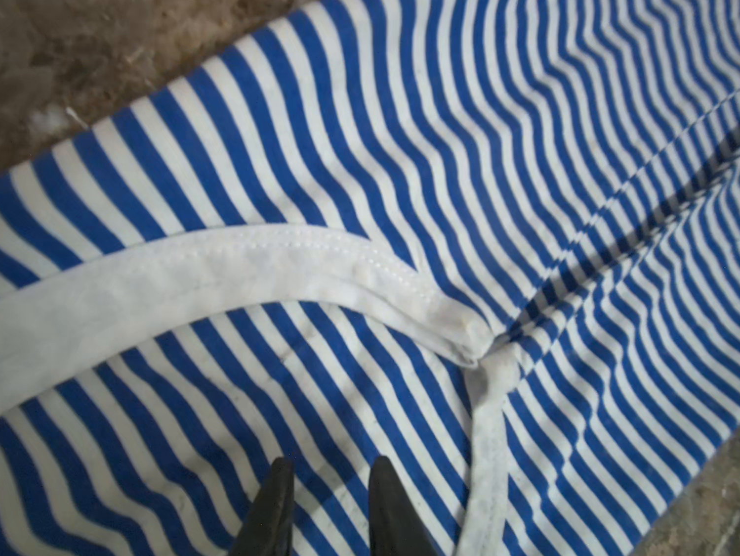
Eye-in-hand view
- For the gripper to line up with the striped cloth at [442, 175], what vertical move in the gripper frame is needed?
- In tool coordinates, the vertical delta from the gripper's pointing axis to the striped cloth is 2.7 inches up.
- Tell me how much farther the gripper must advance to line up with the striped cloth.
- Along where the gripper points, the separation between its tips and the striped cloth is 1.9 inches.
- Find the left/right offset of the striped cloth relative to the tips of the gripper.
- The sideways correction needed to align the end effector with the striped cloth is 1.4 inches right.
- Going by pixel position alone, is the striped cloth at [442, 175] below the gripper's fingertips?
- No.
